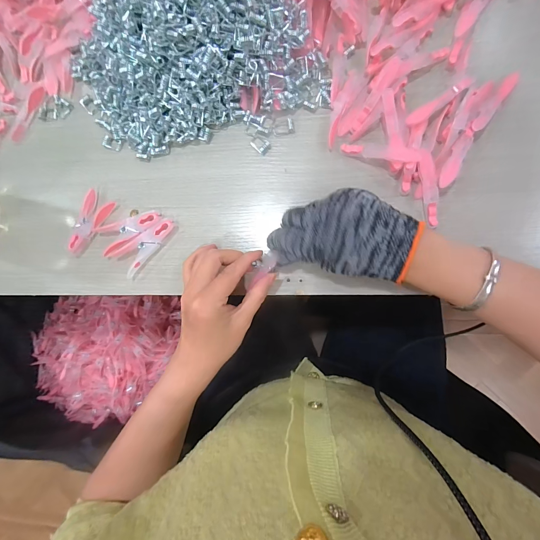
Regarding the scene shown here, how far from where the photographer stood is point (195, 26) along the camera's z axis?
27.8cm

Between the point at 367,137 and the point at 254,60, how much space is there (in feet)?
0.473

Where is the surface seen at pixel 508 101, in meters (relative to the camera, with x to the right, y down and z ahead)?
(0.241, -0.170, 0.285)

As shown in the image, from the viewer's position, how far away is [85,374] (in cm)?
76.6

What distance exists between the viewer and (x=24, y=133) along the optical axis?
1.189ft

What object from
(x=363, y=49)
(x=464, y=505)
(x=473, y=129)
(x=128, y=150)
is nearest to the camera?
(x=464, y=505)

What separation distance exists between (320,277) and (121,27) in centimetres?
34.2

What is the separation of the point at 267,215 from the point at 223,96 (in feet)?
0.453

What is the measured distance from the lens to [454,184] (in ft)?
0.942

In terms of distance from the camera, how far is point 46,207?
1.173 feet

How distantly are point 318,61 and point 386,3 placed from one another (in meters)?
0.097

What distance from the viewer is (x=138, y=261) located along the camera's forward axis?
0.321m

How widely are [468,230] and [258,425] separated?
290 millimetres

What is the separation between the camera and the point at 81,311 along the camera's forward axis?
88.5 cm

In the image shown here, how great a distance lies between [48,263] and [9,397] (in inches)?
33.30

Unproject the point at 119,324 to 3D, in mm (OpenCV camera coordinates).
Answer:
(-408, 149, 767)

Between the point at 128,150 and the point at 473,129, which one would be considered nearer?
the point at 473,129

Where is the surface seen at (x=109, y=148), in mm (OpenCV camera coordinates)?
(-197, -150, 347)

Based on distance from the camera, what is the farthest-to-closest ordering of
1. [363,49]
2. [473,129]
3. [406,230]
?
[363,49]
[473,129]
[406,230]

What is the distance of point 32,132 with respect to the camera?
0.362 m

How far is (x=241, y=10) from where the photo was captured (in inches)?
10.96

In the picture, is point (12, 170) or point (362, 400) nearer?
point (362, 400)
